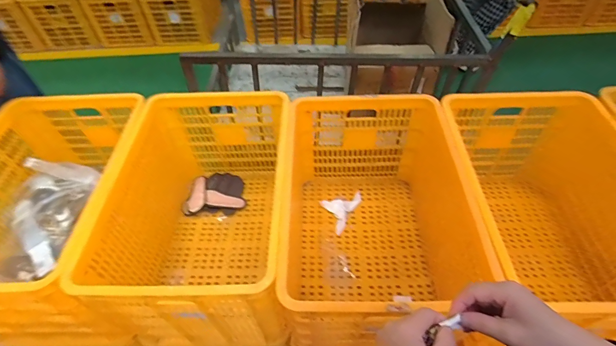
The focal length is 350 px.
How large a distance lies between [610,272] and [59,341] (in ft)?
4.890

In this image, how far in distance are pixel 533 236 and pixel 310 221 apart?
716 millimetres

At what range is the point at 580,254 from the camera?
104.6cm

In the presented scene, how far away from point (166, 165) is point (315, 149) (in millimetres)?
478

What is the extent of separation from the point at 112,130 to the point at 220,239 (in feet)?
1.651

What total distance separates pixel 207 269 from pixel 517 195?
1072 millimetres

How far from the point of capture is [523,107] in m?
1.033

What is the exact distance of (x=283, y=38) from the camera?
8.033 feet

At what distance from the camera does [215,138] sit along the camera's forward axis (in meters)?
1.157

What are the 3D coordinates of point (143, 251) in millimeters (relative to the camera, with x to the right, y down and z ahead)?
(-449, 214, 958)

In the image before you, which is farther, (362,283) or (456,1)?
(456,1)

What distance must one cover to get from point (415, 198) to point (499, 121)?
0.353 meters

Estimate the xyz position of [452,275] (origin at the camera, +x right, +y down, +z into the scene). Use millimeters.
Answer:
(365, 260, 887)

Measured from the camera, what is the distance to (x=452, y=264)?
34.81 inches

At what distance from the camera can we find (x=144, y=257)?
38.02 inches

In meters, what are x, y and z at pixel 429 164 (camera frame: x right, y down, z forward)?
(0.407, -0.027, 1.182)

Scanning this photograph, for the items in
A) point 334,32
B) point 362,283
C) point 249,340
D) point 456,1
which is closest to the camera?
point 249,340

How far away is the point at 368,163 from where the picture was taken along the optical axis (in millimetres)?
1203

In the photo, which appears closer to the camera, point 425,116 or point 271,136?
point 425,116

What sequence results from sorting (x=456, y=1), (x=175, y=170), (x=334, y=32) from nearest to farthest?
(x=175, y=170) < (x=456, y=1) < (x=334, y=32)

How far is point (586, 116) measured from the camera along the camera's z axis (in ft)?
3.364

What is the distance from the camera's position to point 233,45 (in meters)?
2.077

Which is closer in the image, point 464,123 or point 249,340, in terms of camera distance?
point 249,340
